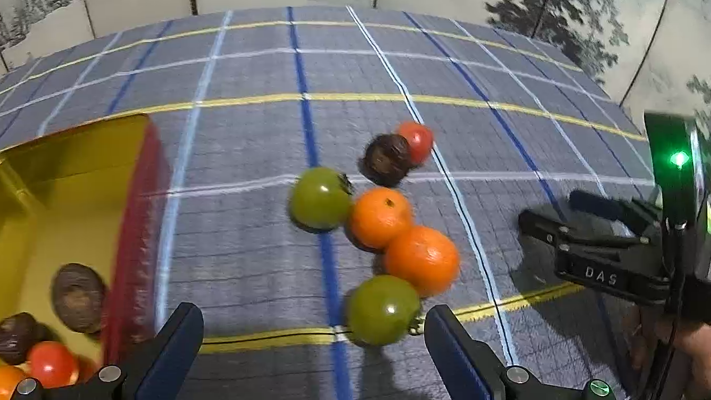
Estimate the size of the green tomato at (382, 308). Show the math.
True size ≈ 3.7 cm
Opposite edges: (354, 337), (408, 283)
Size in the image = √((408 - 354)² + (337 - 283)²) = 76 px
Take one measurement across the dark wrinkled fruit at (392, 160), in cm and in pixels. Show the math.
True size ≈ 3.3 cm
Opposite edges: (363, 160), (410, 160)
Size in the image = 410 - 363 = 47 px
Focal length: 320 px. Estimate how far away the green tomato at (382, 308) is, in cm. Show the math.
Depth = focal length · true size / size in the image = 320 · 3.7 / 76 = 15.6 cm
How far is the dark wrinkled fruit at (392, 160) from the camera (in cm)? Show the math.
Depth = focal length · true size / size in the image = 320 · 3.3 / 47 = 22.5 cm
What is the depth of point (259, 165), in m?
0.235
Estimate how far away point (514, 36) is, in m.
0.507
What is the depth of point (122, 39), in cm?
41.5
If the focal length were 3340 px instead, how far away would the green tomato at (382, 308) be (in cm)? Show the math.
Depth = focal length · true size / size in the image = 3340 · 3.7 / 76 = 162.6 cm
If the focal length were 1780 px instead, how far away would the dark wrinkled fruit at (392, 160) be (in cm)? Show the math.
Depth = focal length · true size / size in the image = 1780 · 3.3 / 47 = 125.0 cm
